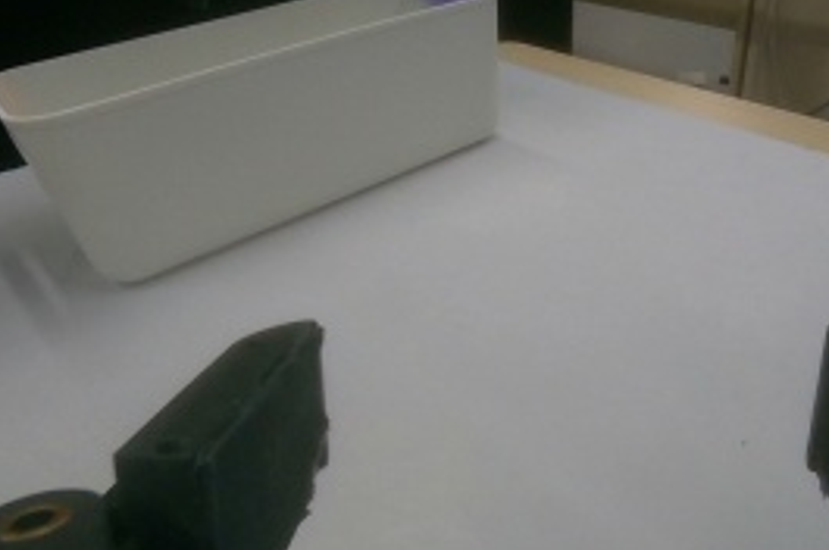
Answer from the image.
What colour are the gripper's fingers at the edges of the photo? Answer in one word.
Black
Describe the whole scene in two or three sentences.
An open, white rectangular container sits on a pale, flat surface, with a bit of something purple just visible at its rim. Dark gripper fingers show at the lower left and the right edge. Beyond the surface is a light wood-coloured edge, with a dim background behind it.
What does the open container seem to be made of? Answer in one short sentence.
It seems to be made of plastic.
Measure the bin at (x=267, y=114) for me, longest side. [centimetres] Just the number.
25.7
